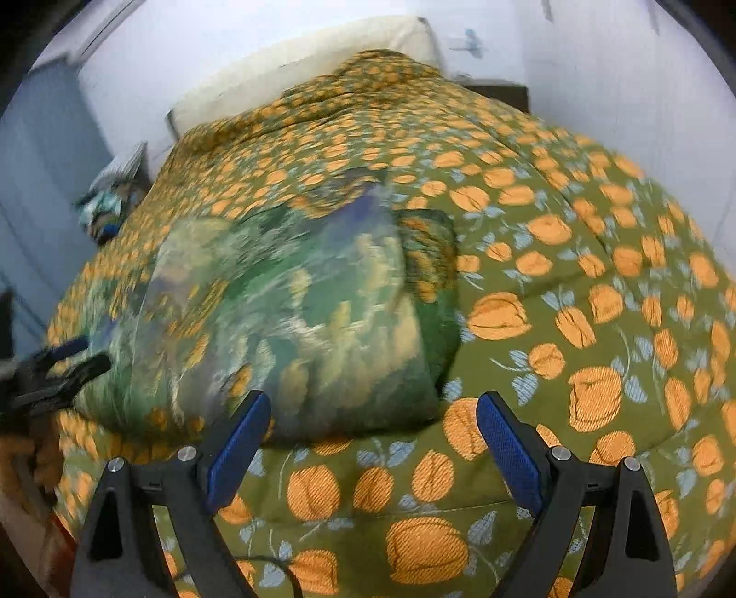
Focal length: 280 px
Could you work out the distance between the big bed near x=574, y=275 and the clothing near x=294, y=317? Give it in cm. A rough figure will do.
25 cm
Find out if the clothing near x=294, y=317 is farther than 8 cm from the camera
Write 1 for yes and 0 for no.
1
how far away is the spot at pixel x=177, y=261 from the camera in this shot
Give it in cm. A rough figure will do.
24 cm
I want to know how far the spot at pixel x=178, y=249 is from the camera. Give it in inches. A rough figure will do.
10 in
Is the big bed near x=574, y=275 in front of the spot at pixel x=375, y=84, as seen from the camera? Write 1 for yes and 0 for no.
1
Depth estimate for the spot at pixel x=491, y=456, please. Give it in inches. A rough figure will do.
6 in
